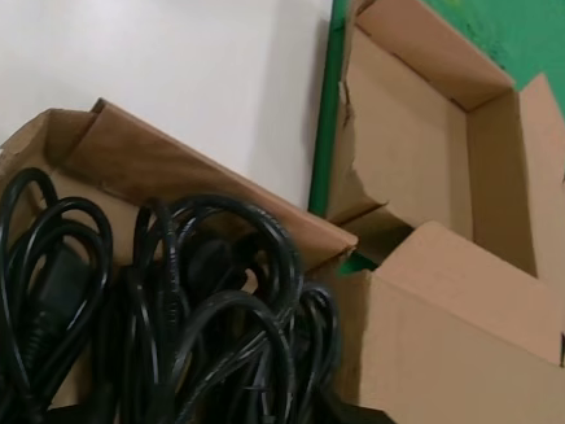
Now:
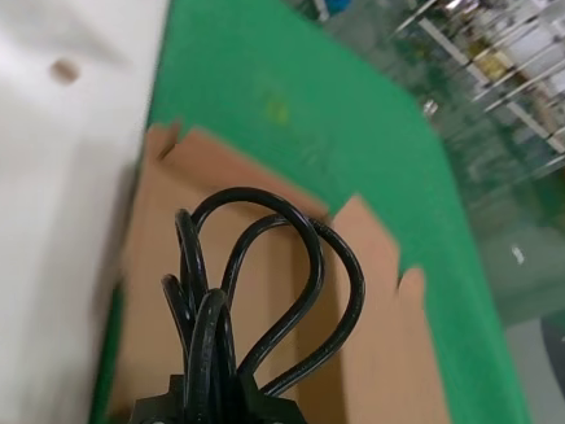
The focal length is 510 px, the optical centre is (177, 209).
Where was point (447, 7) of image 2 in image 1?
out of view
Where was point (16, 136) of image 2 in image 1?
out of view
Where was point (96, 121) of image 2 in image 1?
out of view
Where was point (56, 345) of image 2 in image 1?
[277, 160]
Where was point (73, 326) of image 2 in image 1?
[289, 147]
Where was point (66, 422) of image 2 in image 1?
hidden
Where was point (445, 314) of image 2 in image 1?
out of view
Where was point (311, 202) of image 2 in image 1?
[500, 72]
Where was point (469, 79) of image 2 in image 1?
out of view
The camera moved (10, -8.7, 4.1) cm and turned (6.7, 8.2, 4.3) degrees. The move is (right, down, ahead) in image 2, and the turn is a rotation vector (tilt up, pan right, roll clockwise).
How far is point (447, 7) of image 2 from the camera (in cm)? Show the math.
In image 1: out of view, so can't triangulate
Estimated depth: about 411.5 cm
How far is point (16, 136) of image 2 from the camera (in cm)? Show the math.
In image 1: out of view, so can't triangulate
Estimated depth: about 41.0 cm
